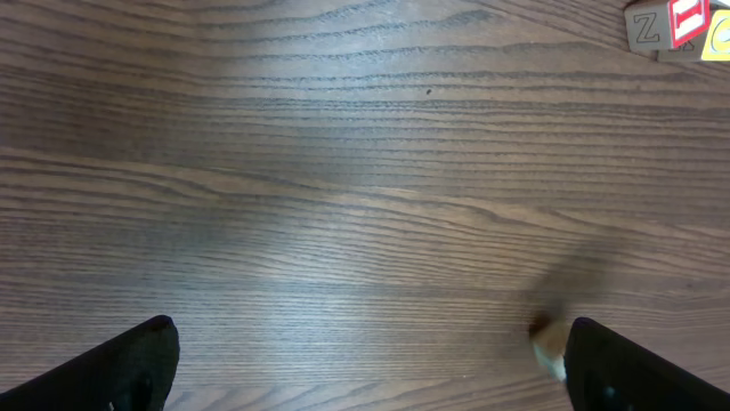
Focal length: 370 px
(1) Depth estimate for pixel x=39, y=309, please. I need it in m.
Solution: 0.215 metres, roughly.
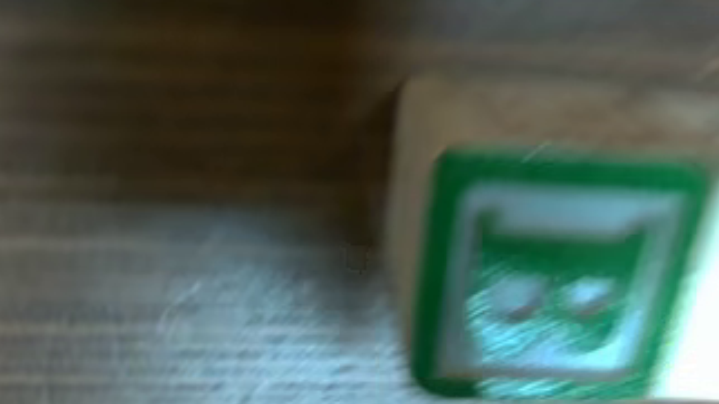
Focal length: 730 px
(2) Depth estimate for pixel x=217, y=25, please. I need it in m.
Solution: 0.093 metres, roughly.
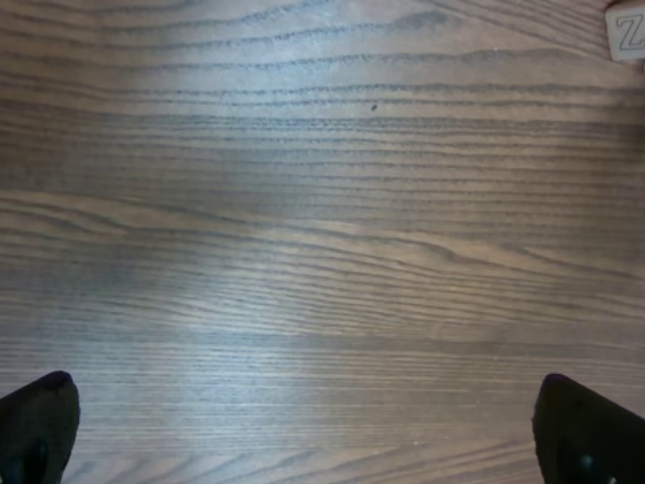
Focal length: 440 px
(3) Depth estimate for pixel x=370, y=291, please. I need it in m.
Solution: 0.272 metres, roughly.
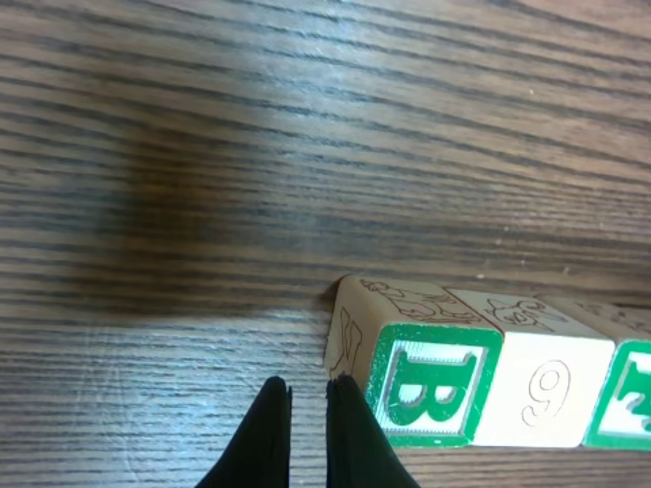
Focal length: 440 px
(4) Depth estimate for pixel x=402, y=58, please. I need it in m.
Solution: 0.107 metres, roughly.
